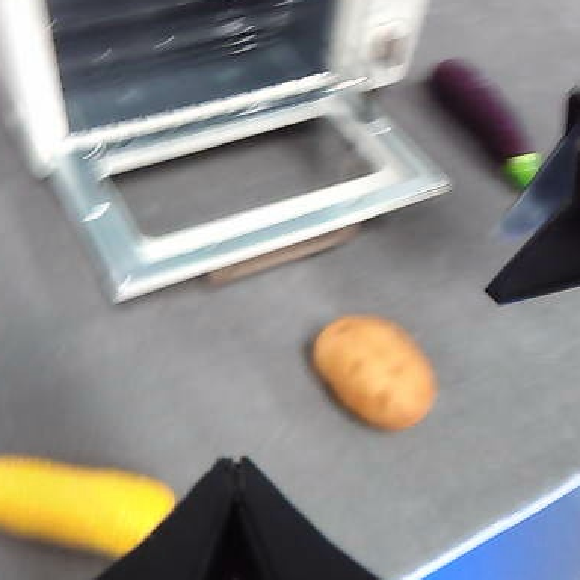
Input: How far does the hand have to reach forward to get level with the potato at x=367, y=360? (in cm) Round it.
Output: About 33 centimeters.
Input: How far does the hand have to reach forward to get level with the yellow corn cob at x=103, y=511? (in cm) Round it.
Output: About 23 centimeters.
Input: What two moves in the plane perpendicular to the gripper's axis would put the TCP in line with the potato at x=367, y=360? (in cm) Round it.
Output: 9 centimeters right / 11 centimeters down.
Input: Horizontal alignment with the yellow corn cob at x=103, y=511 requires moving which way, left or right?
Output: Left.
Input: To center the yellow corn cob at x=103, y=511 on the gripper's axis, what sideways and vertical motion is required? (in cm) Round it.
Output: 8 centimeters left / 16 centimeters down.
